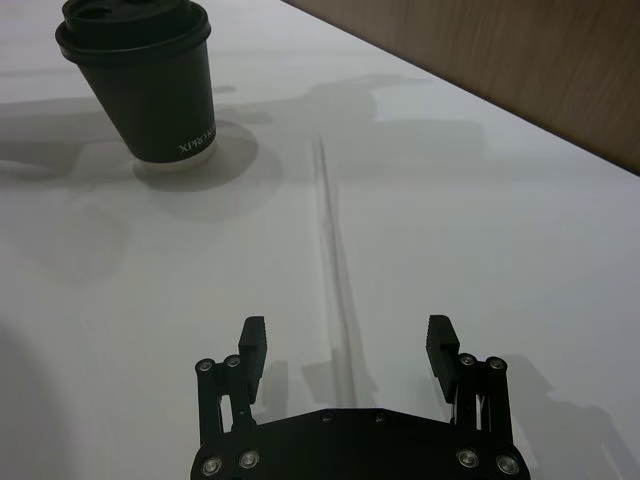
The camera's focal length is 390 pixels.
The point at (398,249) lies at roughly 0.241 metres from the camera.
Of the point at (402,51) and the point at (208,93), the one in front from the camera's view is the point at (208,93).
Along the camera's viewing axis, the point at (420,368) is 0.190 metres out.
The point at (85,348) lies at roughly 0.197 metres from the camera.
